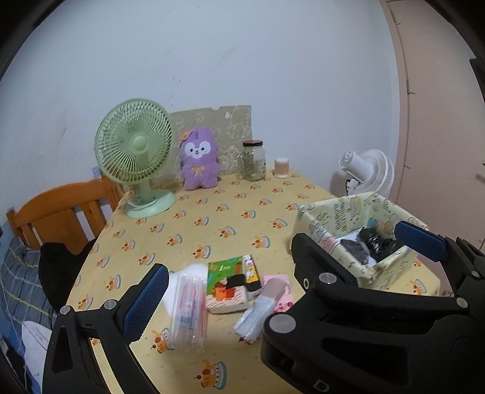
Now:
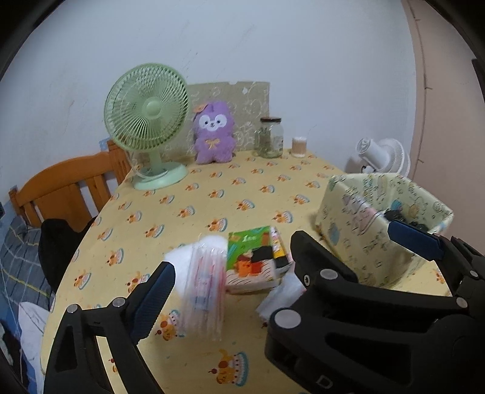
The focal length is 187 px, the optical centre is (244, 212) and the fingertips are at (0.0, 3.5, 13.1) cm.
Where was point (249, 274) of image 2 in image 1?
[225, 298]
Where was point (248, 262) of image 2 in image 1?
[223, 288]
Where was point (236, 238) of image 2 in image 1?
[214, 267]
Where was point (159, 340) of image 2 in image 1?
[154, 352]
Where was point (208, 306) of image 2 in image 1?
[192, 324]
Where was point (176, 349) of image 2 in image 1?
[168, 360]
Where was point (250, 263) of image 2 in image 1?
[225, 289]
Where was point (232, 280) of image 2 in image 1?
[211, 303]
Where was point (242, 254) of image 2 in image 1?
[218, 281]
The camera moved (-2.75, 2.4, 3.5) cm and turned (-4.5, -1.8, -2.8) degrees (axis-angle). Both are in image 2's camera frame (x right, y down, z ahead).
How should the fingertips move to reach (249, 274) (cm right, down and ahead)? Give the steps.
In image 1: (225, 298)
Lens distortion: too large to triangulate
Estimated depth ≈ 18.3 cm
Right of the camera ≈ 0.6 cm
Down from the camera ≈ 6.3 cm
Offset = (right, down, depth) − fingertips = (0.6, 6.3, 18.3) − (0.0, 3.5, 13.1) = (0.6, 2.8, 5.2) cm
Would the fingertips close on that exact spot? no
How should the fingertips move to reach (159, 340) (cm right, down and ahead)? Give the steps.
In image 1: (154, 352)
Lens distortion: too large to triangulate
Estimated depth ≈ 15.0 cm
Right of the camera ≈ -9.1 cm
Down from the camera ≈ 13.7 cm
Offset = (right, down, depth) − fingertips = (-9.1, 13.7, 15.0) − (0.0, 3.5, 13.1) = (-9.1, 10.2, 1.9) cm
Would the fingertips close on that exact spot? no
